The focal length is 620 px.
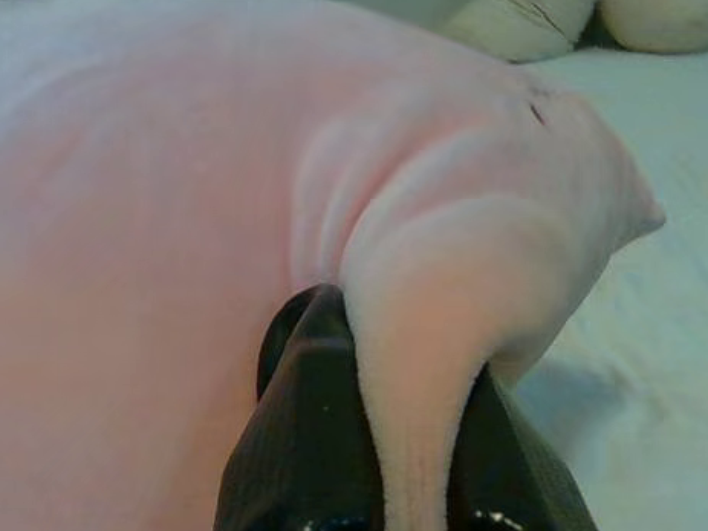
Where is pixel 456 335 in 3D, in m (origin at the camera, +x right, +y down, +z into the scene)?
(0.011, 0.008, 0.069)

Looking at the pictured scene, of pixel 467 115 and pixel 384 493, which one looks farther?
pixel 467 115

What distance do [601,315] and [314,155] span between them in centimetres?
38.4

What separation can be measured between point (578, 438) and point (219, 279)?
1.003 feet

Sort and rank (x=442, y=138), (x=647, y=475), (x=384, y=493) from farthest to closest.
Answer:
(x=647, y=475) → (x=442, y=138) → (x=384, y=493)

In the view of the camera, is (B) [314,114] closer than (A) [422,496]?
No

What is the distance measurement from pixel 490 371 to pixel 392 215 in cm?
3.5

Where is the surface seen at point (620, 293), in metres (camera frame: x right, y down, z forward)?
(0.199, 0.021, 0.481)

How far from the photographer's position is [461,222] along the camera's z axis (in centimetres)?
9.0

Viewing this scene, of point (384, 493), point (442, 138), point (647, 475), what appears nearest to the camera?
point (384, 493)

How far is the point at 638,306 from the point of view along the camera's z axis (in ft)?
1.525

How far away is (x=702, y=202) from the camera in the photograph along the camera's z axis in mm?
607

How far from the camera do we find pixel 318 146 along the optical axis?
125mm

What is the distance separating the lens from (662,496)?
1.063 feet

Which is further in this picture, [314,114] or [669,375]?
[669,375]

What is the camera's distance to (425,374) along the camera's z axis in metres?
0.065

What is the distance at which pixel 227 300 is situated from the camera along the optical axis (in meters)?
0.107

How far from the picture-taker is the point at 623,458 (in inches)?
13.58

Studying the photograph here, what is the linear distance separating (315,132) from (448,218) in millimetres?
46

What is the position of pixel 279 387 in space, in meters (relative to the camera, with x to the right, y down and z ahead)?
(-0.008, 0.013, 0.068)

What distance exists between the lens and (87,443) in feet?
0.284

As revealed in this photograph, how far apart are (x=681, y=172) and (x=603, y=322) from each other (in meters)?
0.312
